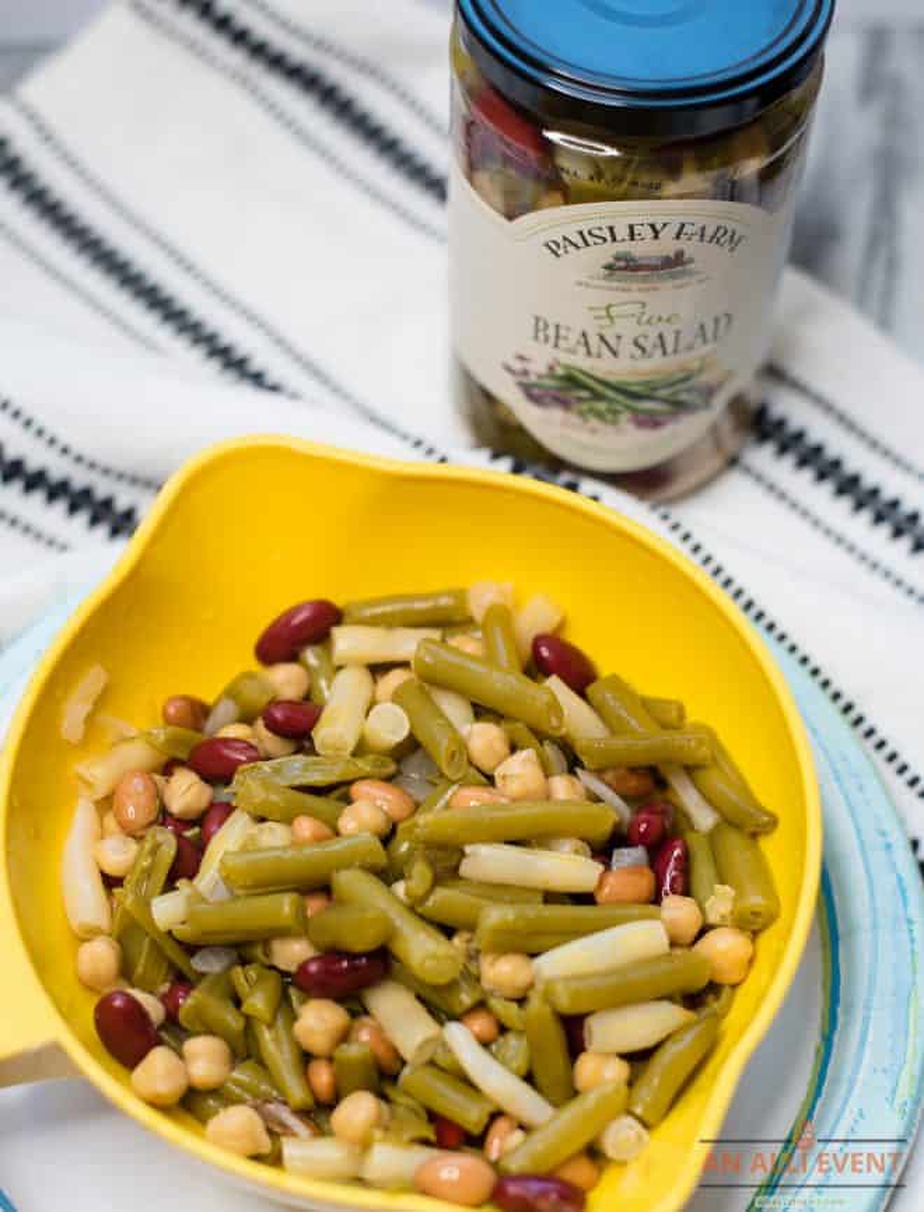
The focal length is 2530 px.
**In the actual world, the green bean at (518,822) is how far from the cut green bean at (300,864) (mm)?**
about 48 mm

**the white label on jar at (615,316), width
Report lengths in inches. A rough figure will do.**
about 3 in

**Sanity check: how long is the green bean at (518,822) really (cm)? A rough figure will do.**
about 4 cm

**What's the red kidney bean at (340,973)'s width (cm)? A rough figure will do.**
about 1 cm

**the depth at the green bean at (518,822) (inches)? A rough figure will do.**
about 21 in

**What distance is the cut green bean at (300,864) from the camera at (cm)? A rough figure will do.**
about 54 cm

